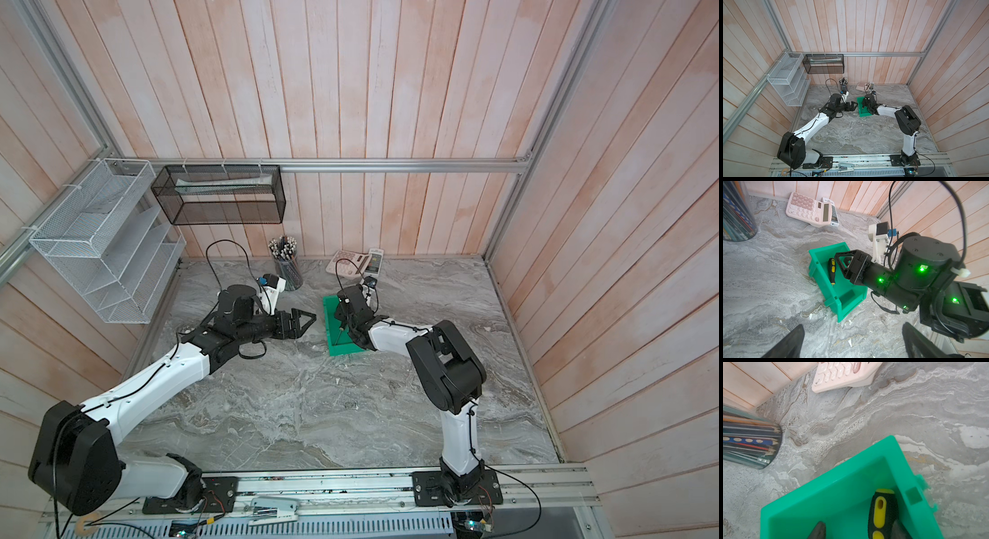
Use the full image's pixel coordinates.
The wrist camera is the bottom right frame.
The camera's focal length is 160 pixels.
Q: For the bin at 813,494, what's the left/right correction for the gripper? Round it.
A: 4 cm left
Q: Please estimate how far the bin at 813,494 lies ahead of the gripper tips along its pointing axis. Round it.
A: approx. 3 cm
